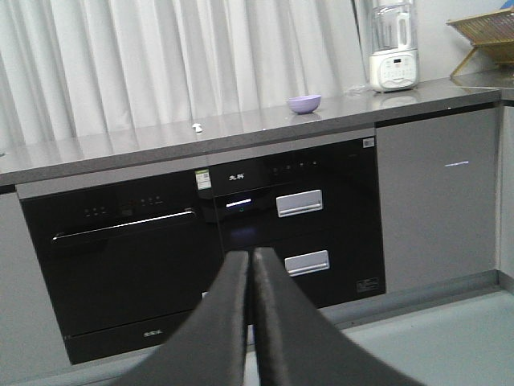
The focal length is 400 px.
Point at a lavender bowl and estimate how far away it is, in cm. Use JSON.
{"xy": [304, 104], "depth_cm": 145.7}
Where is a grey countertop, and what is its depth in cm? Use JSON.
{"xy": [242, 133], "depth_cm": 129.4}
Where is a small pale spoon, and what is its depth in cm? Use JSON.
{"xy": [197, 125], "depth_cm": 151.8}
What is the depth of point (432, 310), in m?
1.574
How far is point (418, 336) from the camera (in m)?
1.446
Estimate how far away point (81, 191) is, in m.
1.245
